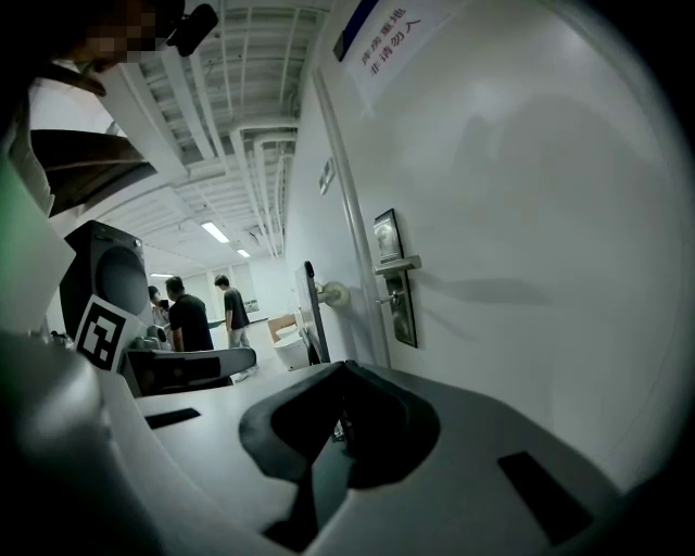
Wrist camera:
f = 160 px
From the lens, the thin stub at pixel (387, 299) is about 40.2 cm away.
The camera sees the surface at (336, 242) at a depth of 76.3 cm.
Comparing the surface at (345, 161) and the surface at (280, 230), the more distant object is the surface at (280, 230).
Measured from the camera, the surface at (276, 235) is 346.0 cm away.
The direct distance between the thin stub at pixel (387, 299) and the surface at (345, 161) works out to 45.0 cm.
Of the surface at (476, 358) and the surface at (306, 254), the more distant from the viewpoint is the surface at (306, 254).
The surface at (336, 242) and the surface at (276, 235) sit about 322.4 cm from each other.
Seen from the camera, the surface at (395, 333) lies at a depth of 41.9 cm.
